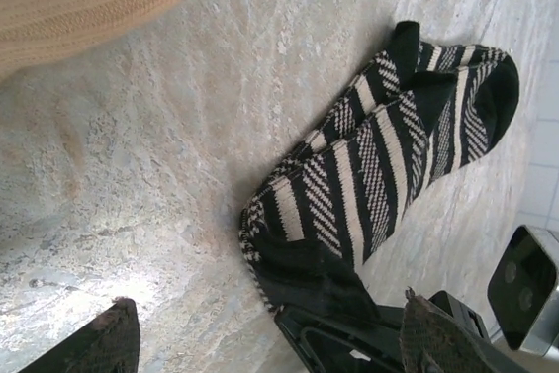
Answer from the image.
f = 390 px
In the eye-in-hand camera, the up/down gap between the gripper's aim and the black-and-white striped knit sock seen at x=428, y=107 is 1.1cm up.
The TCP must translate sideways to align with the black-and-white striped knit sock, by 9.1cm right.
Looking down the gripper's axis, the fingertips are behind the black-and-white striped knit sock by 14.8cm.
